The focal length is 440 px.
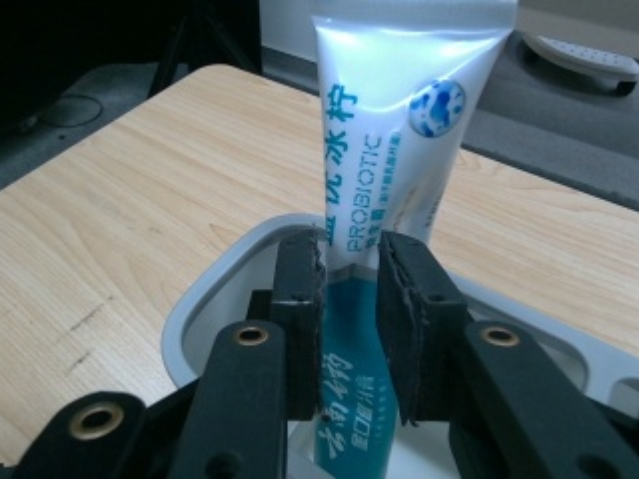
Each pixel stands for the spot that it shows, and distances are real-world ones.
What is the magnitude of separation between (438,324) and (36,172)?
0.37 m

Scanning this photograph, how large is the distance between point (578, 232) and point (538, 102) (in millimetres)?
1380

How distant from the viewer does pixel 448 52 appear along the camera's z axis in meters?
0.07

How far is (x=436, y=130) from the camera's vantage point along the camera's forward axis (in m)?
0.08

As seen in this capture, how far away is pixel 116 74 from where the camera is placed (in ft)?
5.07

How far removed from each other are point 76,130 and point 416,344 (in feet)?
5.09

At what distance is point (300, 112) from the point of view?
0.40 meters

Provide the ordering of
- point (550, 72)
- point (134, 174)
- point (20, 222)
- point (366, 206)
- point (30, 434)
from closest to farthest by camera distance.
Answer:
point (366, 206), point (30, 434), point (20, 222), point (134, 174), point (550, 72)

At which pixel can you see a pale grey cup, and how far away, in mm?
[208,290], 138 mm

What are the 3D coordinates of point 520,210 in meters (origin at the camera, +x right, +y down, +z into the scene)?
(0.147, -0.021, 0.321)

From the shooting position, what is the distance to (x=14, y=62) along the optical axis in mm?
1167

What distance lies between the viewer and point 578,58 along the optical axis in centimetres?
147.4

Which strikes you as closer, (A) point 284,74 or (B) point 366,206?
(B) point 366,206

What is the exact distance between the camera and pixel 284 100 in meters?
0.41

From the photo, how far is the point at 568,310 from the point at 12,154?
4.977 ft

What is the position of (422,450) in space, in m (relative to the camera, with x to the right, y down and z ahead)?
(0.049, 0.101, 0.208)

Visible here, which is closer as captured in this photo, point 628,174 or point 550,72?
point 628,174

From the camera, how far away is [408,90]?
0.07 metres
